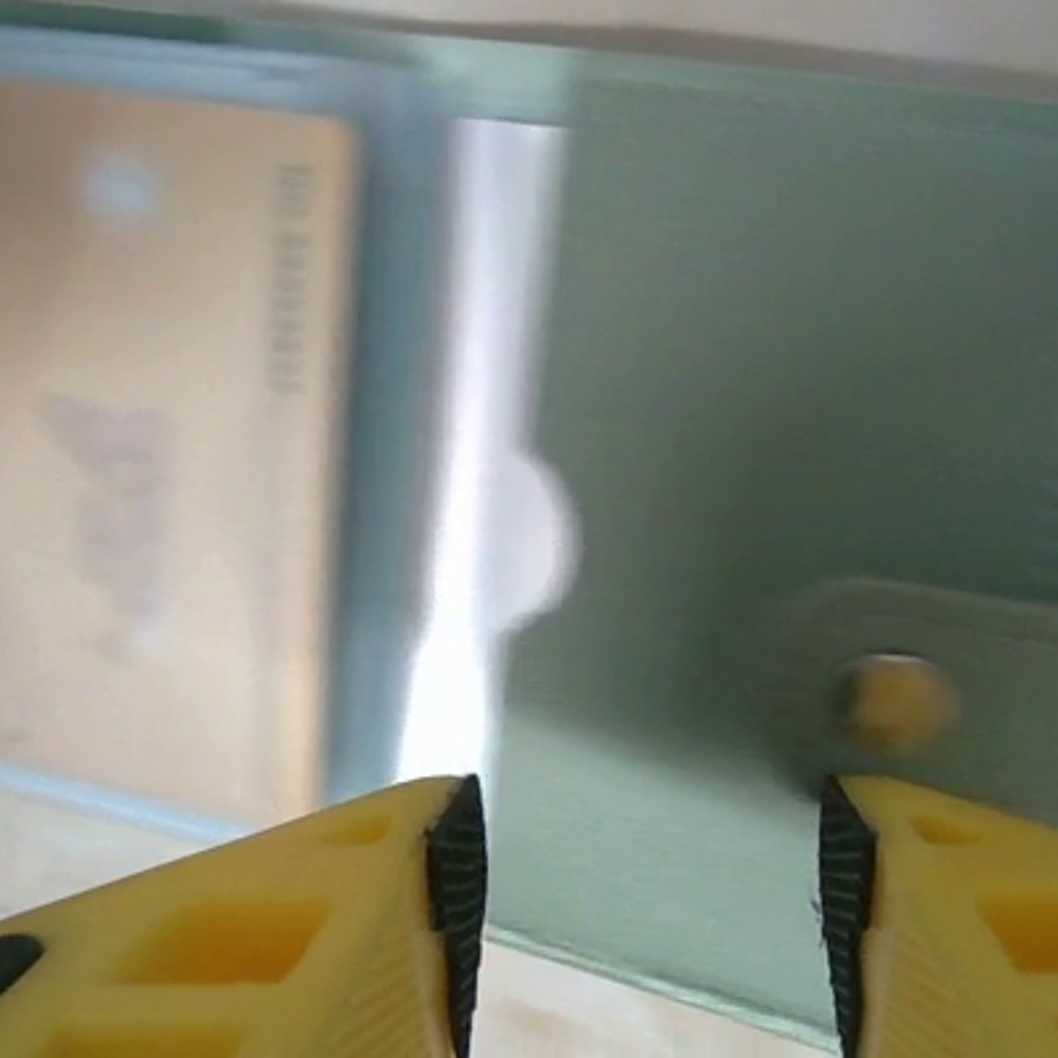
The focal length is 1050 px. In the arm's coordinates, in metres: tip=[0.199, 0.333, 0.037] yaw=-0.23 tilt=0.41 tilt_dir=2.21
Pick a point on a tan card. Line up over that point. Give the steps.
Tan card: at (144, 250)
Spot straight below the gripper: (712, 728)
Offset right in the picture ≈ -0.066 m
Offset up in the picture ≈ 0.051 m
Picture right, in the arm's axes = (cos(yaw), sin(yaw)) = (cos(-0.23), sin(-0.23)) = (0.974, -0.228)
Picture up, in the arm's axes = (-sin(yaw), cos(yaw)) = (0.228, 0.974)
Move = offset right × picture right + offset up × picture up = -0.066 × (0.974, -0.228) + 0.051 × (0.228, 0.974) = (-0.053, 0.065) m
Target = tip + move = (0.199, 0.333) + (-0.053, 0.065) = (0.146, 0.398) m
Distance to move = √((-0.053)² + 0.065²) = 0.084 m
Lined up to begin with (within 0.02 m)? 0.084 ≥ 0.02, so no
